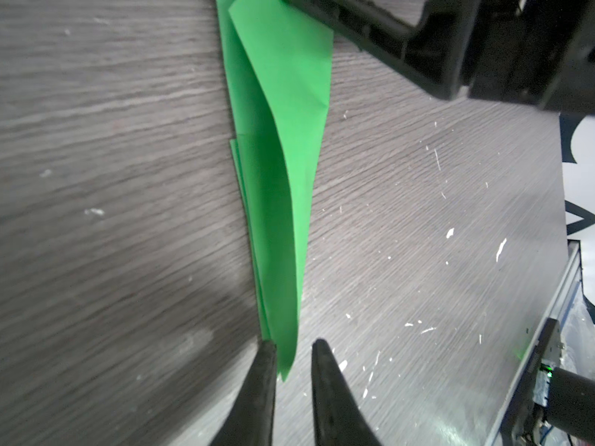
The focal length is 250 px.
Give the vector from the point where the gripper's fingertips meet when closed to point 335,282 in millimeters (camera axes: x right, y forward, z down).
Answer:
(23, 38, -18)

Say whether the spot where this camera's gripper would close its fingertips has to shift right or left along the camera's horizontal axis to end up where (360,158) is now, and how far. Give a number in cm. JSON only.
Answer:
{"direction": "right", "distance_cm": 3.8}

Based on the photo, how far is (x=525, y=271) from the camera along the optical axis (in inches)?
12.47

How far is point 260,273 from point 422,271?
0.130 m

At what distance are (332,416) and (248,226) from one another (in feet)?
0.215

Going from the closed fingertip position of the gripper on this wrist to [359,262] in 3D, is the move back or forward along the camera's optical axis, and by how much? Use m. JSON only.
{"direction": "forward", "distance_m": 0.048}

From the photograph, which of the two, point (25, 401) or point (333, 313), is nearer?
point (25, 401)

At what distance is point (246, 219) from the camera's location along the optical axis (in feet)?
0.338

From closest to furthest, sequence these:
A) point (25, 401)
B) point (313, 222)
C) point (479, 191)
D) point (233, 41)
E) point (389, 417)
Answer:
1. point (25, 401)
2. point (233, 41)
3. point (313, 222)
4. point (389, 417)
5. point (479, 191)

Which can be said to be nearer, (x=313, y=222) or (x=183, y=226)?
(x=183, y=226)

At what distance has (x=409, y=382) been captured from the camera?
177 mm

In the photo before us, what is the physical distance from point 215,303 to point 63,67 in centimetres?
8.5

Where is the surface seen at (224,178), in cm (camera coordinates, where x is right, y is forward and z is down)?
(-2.9, 9.7, -1.7)

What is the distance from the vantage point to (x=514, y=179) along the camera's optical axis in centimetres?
28.4

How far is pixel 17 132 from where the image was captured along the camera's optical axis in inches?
2.54

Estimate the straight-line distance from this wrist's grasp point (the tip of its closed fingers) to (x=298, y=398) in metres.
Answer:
0.042

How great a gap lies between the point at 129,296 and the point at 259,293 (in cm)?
4.7

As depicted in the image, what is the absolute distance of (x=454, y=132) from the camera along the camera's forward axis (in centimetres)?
20.1

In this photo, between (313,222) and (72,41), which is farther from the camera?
(313,222)

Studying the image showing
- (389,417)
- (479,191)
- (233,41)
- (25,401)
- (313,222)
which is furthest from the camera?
(479,191)

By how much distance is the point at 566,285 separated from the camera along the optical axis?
0.439m

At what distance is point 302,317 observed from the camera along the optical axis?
0.122m

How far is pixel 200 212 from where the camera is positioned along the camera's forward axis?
0.304ft

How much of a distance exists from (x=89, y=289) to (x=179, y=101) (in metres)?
0.064

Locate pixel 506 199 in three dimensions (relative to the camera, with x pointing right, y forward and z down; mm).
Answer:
(223, 270, -23)

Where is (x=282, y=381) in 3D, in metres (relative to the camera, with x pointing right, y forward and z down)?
(-0.007, 0.118, 0.068)

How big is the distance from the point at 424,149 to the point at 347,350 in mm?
135
